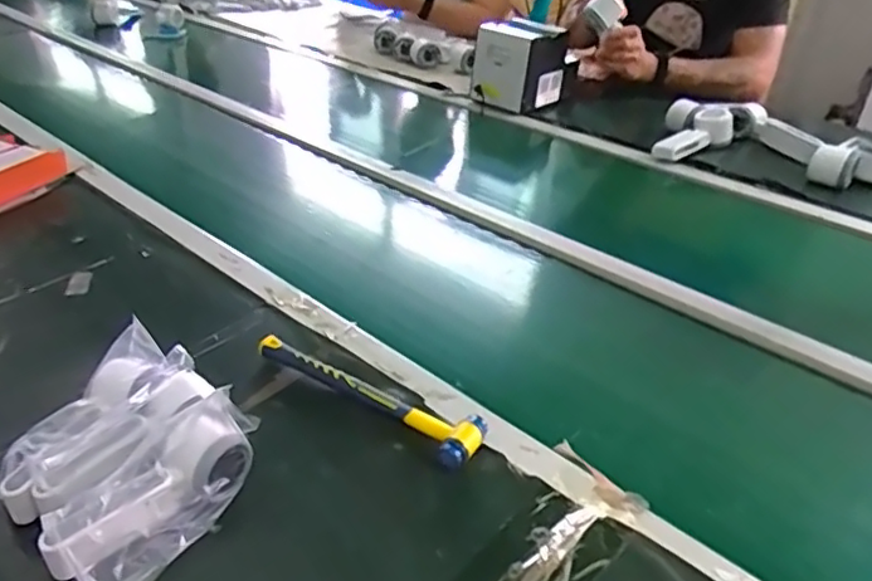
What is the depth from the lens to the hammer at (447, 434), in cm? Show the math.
Opposite edges: (258, 349), (484, 440)
Physical size across the line of sight ≈ 23.8 cm
Size in the image = √((484 − 258)² + (440 − 349)²) = 244 px
Focal length ≈ 710 px
Distance from the camera = focal length × physical size ÷ size in the image = 710 × 23.8 ÷ 244 = 69.3 cm
